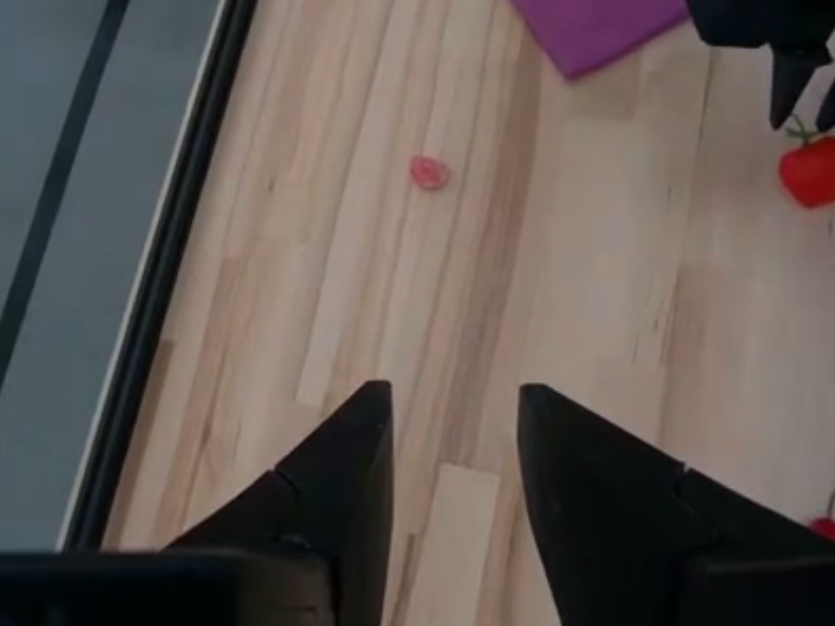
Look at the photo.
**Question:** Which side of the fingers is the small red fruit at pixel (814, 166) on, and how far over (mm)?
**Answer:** 254 millimeters right.

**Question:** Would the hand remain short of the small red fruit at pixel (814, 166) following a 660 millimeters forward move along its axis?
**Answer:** No.

